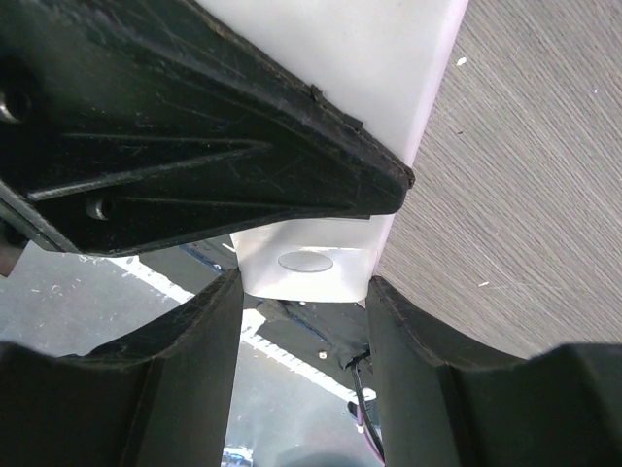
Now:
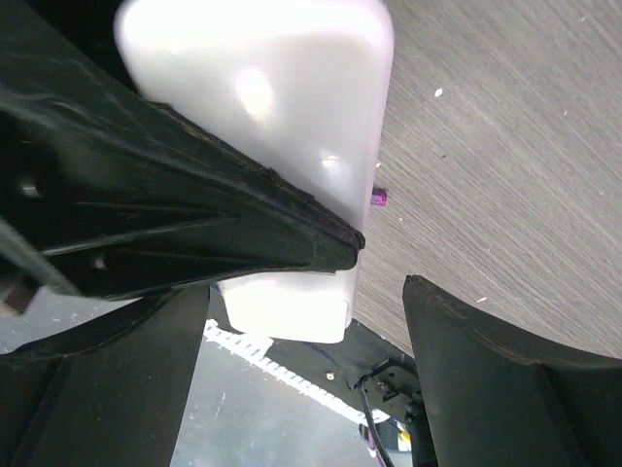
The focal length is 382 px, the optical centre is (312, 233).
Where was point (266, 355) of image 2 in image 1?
[258, 333]
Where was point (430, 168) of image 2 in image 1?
[444, 145]
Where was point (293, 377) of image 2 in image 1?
[285, 354]
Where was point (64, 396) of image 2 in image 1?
on the gripper
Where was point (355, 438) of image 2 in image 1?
[343, 414]
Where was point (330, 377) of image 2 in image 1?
[323, 355]
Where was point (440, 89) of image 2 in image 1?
[464, 58]
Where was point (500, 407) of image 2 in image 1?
on the gripper
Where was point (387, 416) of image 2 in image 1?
[375, 395]
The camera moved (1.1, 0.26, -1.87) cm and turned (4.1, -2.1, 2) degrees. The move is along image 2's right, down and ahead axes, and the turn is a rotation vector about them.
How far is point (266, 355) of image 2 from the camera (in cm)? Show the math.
Match in image 1: (258, 333)
Lens distortion: small
Corrected for the turn = (258, 333) rotated by (-4.1, 2.1, -2) degrees = (275, 364)
Parallax in x = 275 - 266 = 9 px, too small to triangulate
Depth ~ 40.7 cm
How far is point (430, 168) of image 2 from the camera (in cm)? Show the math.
Match in image 1: (444, 145)
Lens distortion: small
Corrected for the turn = (444, 145) rotated by (-4.1, 2.1, -2) degrees = (455, 168)
Parallax in x = 455 - 430 = 25 px
Pixels from centre = 455 - 312 = 143 px
Depth = (focal length * move right - pixels from centre * move ahead) / parallax = (382 * 1.1 - 143 * (-1.87)) / 25 = (420.2 - (-267.41)) / 25 = 687.61 / 25 = 27.5 cm
